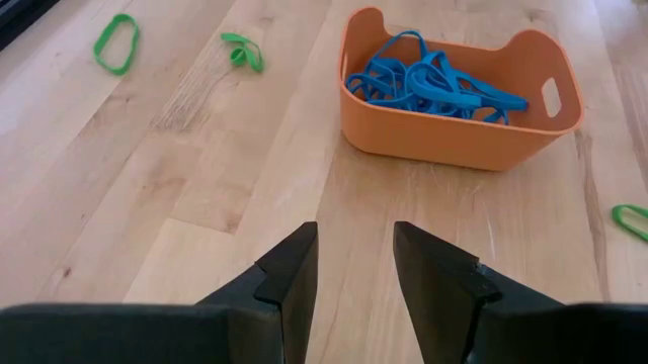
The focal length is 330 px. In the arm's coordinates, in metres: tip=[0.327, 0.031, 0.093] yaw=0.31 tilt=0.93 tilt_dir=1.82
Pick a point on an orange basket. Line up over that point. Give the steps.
Orange basket: pixel (446, 135)
Where the gripper would land: (332, 309)
Offset right in the picture ~ 0.068 m
Offset up in the picture ~ 0.096 m
Picture right, in the arm's axes = (cos(yaw), sin(yaw)) = (cos(0.31), sin(0.31)) = (0.952, 0.305)
Picture up, in the arm's axes = (-sin(yaw), cos(yaw)) = (-0.305, 0.952)
Move = offset right * picture right + offset up * picture up = 0.068 * (0.952, 0.305) + 0.096 * (-0.305, 0.952) = (0.035, 0.112) m
Target = tip + move = (0.327, 0.031) + (0.035, 0.112) = (0.362, 0.143) m
Distance to move = sqrt(0.035**2 + 0.112**2) = 0.117 m
Lined up before the move (within 0.02 m)? 0.117 >= 0.02, so no
